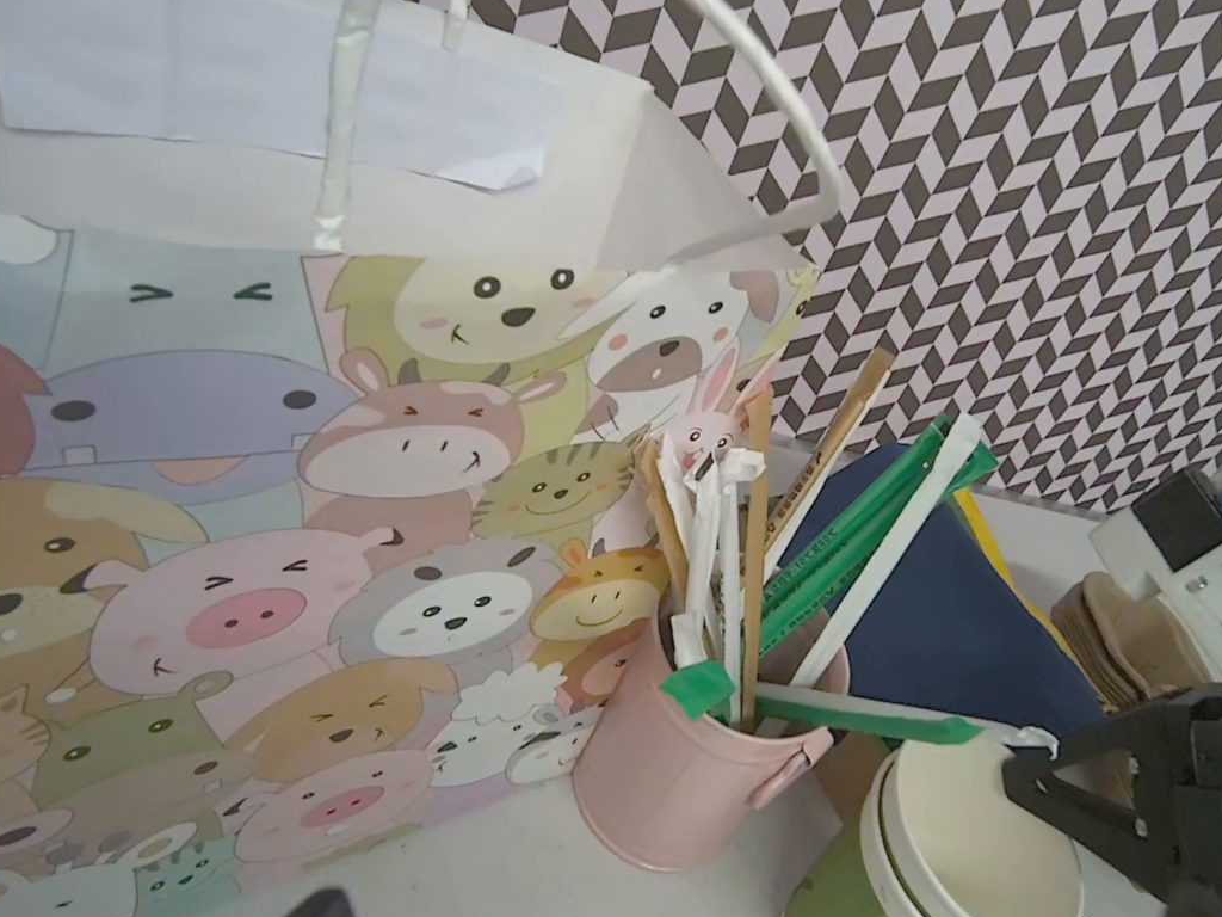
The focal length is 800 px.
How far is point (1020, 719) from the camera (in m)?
0.445
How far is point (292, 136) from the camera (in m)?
0.245
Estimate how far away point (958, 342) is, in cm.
66.5
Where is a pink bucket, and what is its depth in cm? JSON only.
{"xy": [673, 776], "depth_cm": 33.4}
